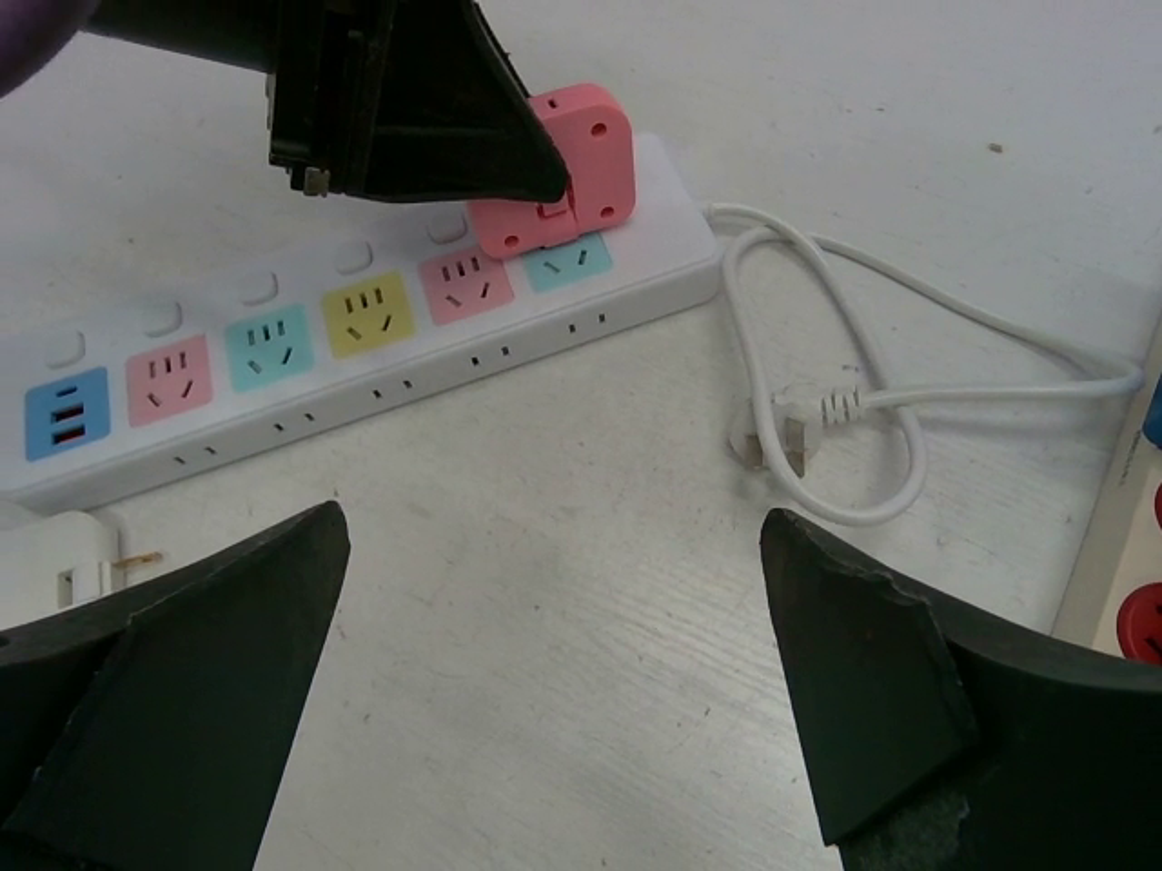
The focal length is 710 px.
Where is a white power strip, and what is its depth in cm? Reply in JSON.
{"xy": [316, 336], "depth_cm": 28.7}
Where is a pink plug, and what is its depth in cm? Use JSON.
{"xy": [590, 131], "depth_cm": 25.4}
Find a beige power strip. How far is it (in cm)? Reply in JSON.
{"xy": [1112, 606], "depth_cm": 22.0}
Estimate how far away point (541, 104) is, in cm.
24.8
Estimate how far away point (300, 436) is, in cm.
29.9
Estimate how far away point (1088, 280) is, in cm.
29.9
